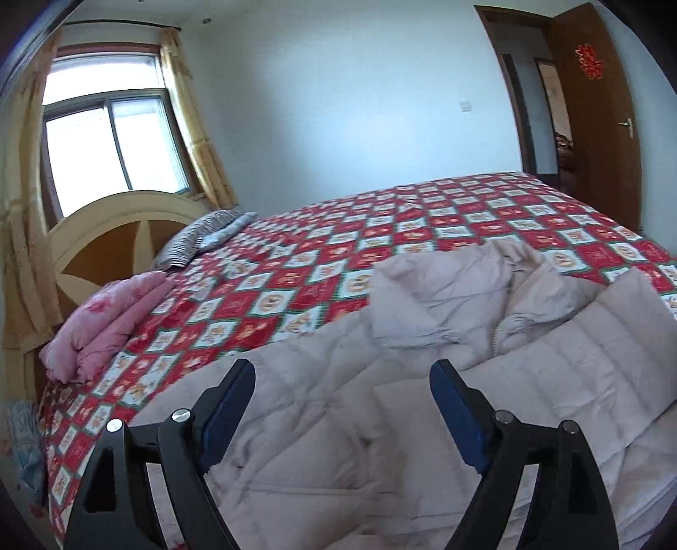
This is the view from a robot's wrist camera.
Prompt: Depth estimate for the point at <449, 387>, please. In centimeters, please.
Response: 8.8

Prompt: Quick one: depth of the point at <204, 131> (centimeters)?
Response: 147.1

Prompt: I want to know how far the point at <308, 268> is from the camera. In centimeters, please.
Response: 62.7

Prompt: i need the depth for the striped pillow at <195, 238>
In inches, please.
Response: 46.2

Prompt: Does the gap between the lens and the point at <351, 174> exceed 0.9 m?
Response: yep

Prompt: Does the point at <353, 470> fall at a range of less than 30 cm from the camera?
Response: yep

